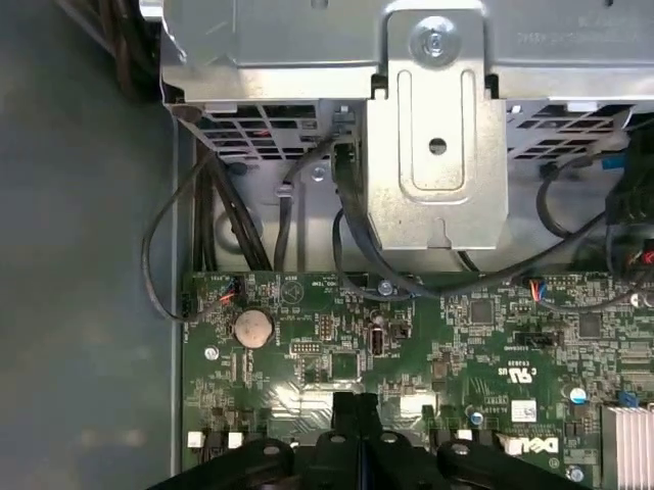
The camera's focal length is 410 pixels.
(1) To slide the metal drive cage at pixel [433, 133] away from the coin battery at pixel [252, 329], which way do I push it, right or left, from the camera's view?
Solution: right
(2) Which direction should a lid resting on the metal drive cage at pixel [433, 133] be shifted in the image to cover the coin battery at pixel [252, 329] instead, left or right?
Solution: left
